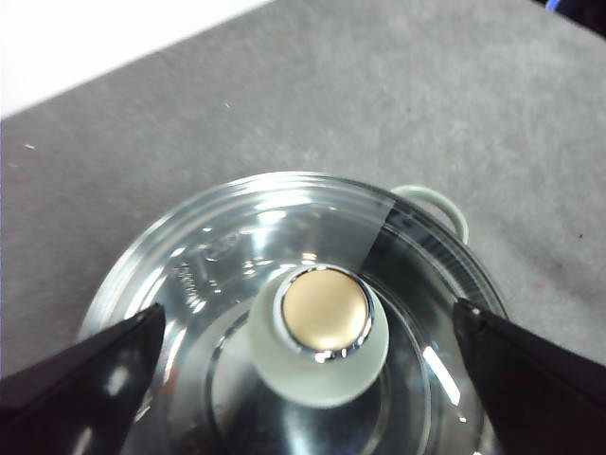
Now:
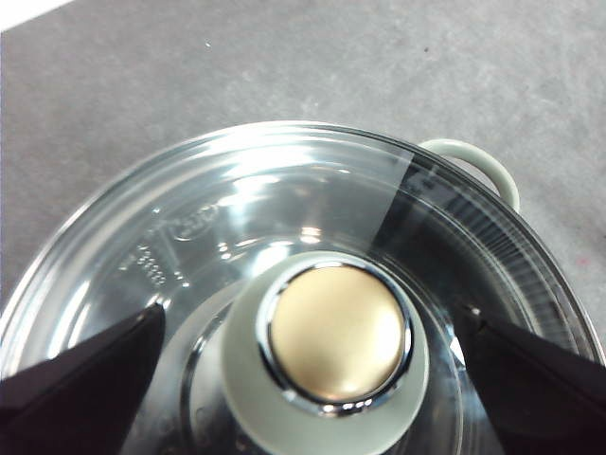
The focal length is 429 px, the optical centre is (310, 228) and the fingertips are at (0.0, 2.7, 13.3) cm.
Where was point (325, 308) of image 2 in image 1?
[317, 295]
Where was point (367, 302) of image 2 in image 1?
[344, 292]
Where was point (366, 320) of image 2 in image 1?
[344, 303]
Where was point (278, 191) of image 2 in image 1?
[286, 224]
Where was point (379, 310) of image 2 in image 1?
[352, 297]
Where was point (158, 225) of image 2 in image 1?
[197, 247]
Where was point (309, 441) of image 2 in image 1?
[308, 382]
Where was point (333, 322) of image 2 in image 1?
[322, 303]
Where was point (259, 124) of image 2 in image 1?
[273, 174]
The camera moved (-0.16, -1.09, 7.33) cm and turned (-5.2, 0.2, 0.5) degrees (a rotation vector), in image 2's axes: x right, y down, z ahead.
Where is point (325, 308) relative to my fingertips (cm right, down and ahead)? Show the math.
In image 1: (317, 295)
Lens distortion: small
Without the rotation = (317, 295) rotated by (5.2, -0.2, -0.5) degrees = (316, 256)
Shift in y = 256 - 308 = -52 px
Pixels from centre = 256 - 228 = 28 px
Depth = (focal length * move down - pixels from centre * move ahead) / shift = (429 * (-1.09) - 28 * 7.33) / (-52) = (-467.61 - 205.24) / (-52) = -672.85 / (-52) = 12.9 cm
Right of the camera = (x - centre x) * depth / focal length = (325 - 310) * 12.9 / 429 = 0.5 cm
Down from the camera = (y - centre y) * depth / focal length = (308 - 228) * 12.9 / 429 = 2.4 cm
Offset = (right, down, depth) - fingertips = (0.5, 2.4, 12.9) - (0.0, 2.7, 13.3) = (0.5, -0.3, -0.4) cm
Would the fingertips close on that exact spot? yes
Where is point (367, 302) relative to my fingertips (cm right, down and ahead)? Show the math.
In image 1: (344, 292)
Lens distortion: small
Without the rotation = (344, 292) rotated by (5.2, -0.2, -0.5) degrees = (343, 252)
Shift in y = 252 - 302 = -50 px
Pixels from centre = 252 - 228 = 24 px
Depth = (focal length * move down - pixels from centre * move ahead) / shift = (429 * (-1.09) - 24 * 7.33) / (-50) = (-467.61 - 175.92) / (-50) = -643.53 / (-50) = 12.9 cm
Right of the camera = (x - centre x) * depth / focal length = (367 - 310) * 12.9 / 429 = 1.7 cm
Down from the camera = (y - centre y) * depth / focal length = (302 - 228) * 12.9 / 429 = 2.2 cm
Offset = (right, down, depth) - fingertips = (1.7, 2.2, 12.9) - (0.0, 2.7, 13.3) = (1.7, -0.5, -0.4) cm
Would the fingertips close on that exact spot? yes
